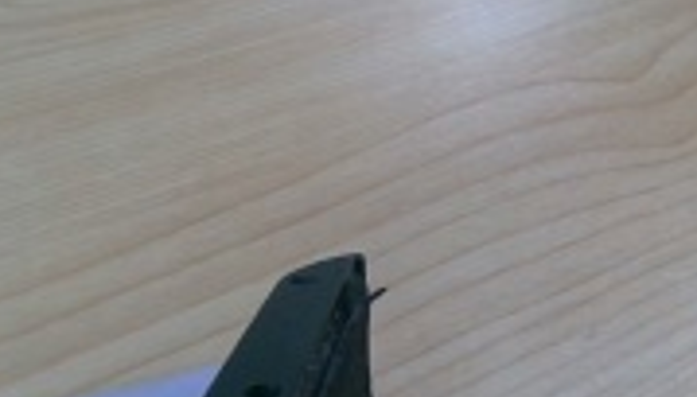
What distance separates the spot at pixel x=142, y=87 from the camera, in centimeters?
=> About 23.3 cm.
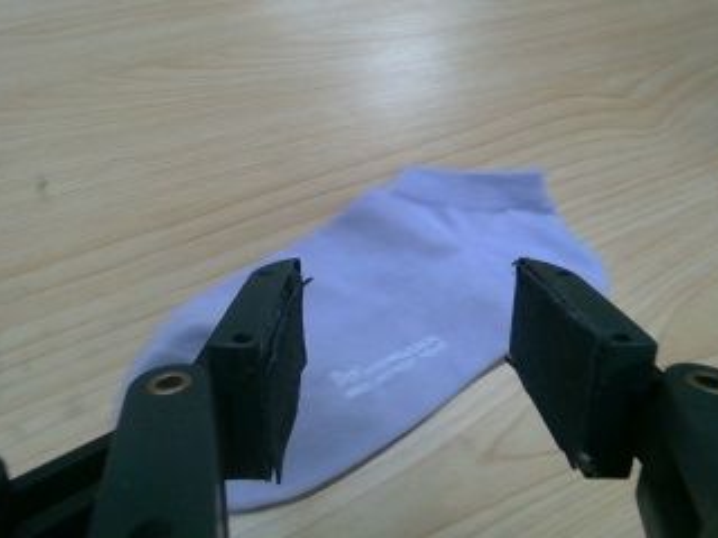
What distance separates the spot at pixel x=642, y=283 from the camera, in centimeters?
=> About 19.6 cm.
